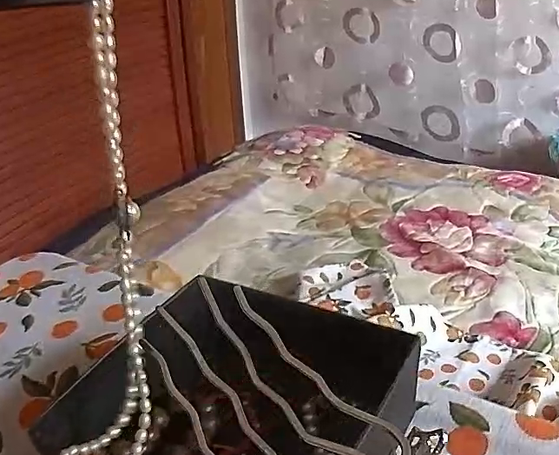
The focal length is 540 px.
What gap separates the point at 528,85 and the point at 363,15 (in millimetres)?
676

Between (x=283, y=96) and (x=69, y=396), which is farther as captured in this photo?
(x=283, y=96)

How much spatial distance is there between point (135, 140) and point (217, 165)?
0.751ft

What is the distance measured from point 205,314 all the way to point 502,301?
0.655 m

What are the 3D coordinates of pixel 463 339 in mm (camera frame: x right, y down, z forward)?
(261, 155, 715)

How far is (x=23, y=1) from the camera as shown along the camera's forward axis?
0.126 metres

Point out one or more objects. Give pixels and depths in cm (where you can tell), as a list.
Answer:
- wooden wardrobe (10, 104): 92.8 cm
- black jewelry box (391, 365)
- necklace (119, 210)
- floral blanket (514, 243): 97.6 cm
- wavy metal hair fork (287, 413)

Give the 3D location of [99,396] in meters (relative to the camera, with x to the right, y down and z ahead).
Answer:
(-0.086, 0.075, 0.232)

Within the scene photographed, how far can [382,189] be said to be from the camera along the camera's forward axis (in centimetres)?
123.7

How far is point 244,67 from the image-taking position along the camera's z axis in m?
2.339

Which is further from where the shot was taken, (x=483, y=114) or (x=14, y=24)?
(x=483, y=114)

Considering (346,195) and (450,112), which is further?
(450,112)

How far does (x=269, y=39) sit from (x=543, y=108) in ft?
3.770

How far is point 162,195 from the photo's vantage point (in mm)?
1157

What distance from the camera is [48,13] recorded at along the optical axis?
3.115ft

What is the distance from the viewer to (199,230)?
1.020 m

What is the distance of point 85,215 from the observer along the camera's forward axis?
1.147 metres

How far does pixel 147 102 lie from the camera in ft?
4.090
